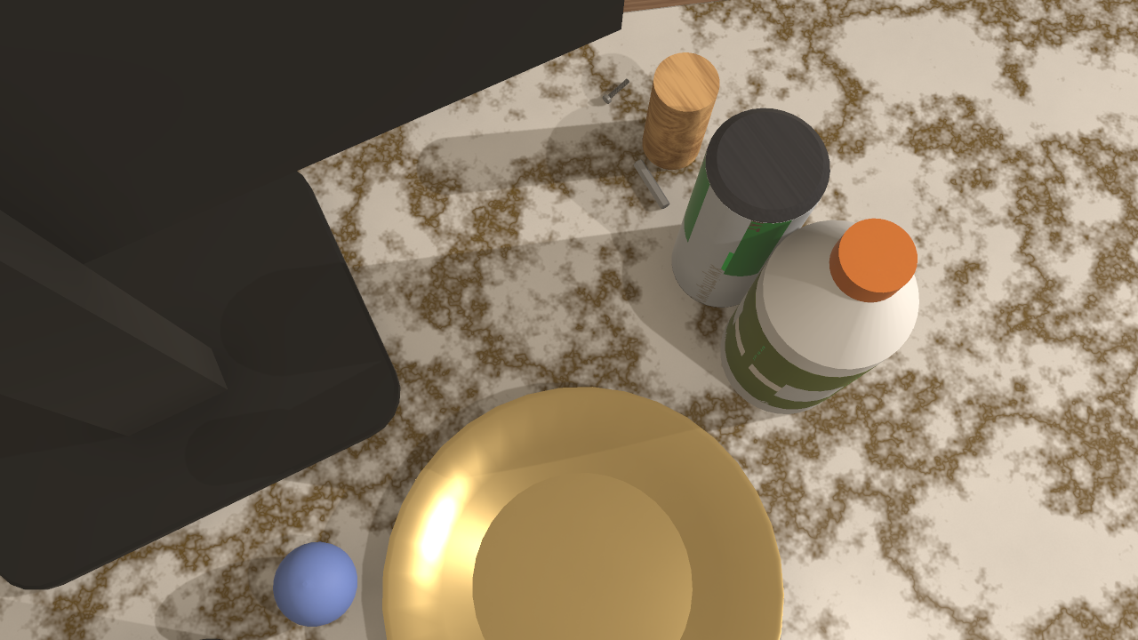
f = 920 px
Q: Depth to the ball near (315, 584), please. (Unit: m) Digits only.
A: 0.432
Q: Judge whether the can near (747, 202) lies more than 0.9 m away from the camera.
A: Nope
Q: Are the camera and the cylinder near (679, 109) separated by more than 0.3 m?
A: Yep
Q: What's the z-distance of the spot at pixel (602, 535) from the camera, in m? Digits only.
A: 0.473
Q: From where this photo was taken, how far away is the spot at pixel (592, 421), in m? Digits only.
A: 0.478
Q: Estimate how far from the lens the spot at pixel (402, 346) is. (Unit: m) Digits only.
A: 0.503
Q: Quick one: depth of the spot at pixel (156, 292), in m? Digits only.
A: 0.500
